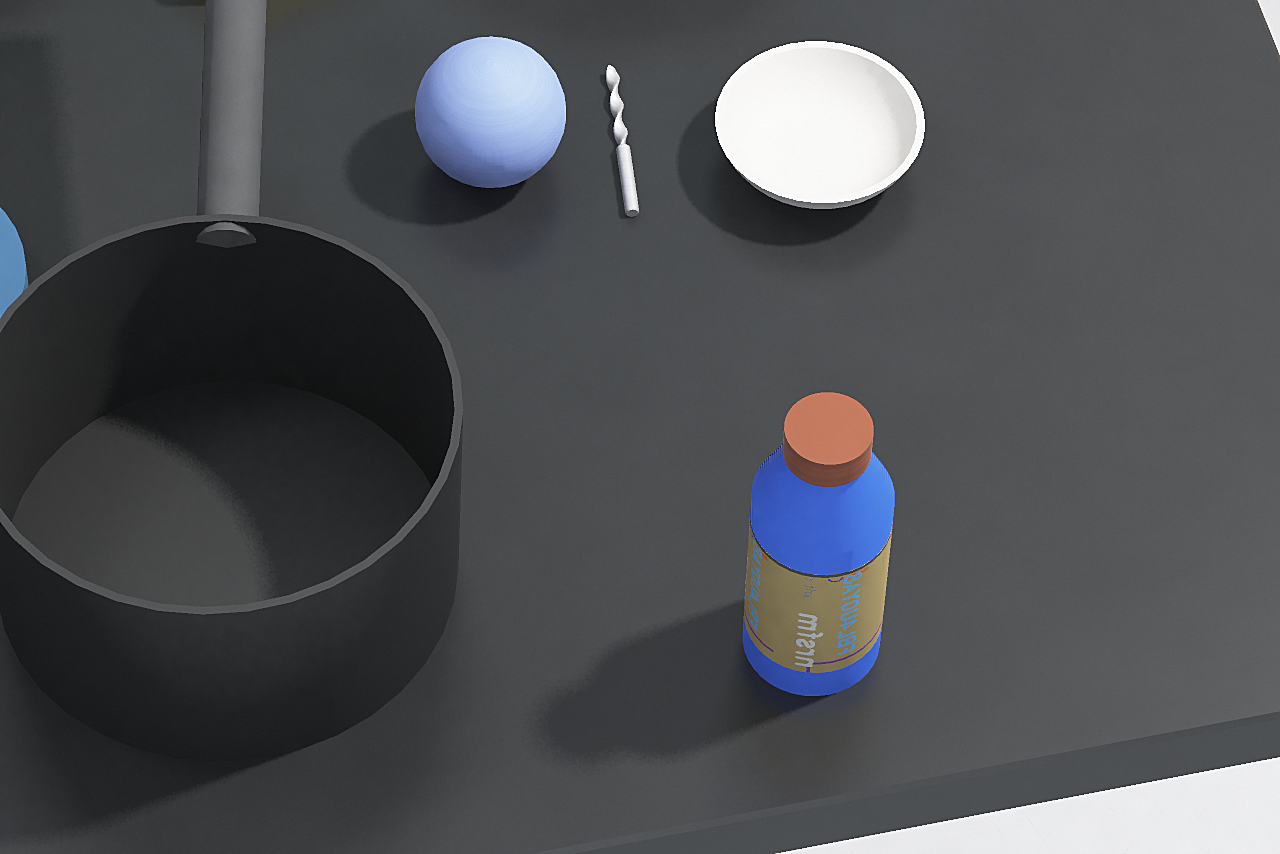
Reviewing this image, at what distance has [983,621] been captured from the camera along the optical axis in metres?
1.786

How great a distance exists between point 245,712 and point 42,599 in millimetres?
80

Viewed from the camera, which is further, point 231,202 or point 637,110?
point 637,110

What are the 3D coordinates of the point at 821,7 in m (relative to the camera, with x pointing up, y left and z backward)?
(0.163, -0.071, -1.955)

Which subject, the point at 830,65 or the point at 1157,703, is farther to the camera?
the point at 830,65

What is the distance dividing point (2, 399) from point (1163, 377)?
1.400ft

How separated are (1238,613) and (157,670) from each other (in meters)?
0.388

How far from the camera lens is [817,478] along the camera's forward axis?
1677 millimetres

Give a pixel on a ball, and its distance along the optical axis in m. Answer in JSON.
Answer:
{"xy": [490, 112], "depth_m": 1.855}

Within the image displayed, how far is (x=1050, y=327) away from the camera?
6.118 ft

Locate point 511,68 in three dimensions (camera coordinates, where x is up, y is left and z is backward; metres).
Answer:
(0.133, 0.048, -1.861)

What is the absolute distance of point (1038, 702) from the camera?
176.7 cm

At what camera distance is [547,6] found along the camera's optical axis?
195.3 cm

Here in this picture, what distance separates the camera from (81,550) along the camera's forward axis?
5.879ft

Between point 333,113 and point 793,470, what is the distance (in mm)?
320

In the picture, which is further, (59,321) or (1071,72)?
(1071,72)

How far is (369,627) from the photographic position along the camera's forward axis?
1.711 m

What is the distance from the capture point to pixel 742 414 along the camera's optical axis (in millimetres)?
1838
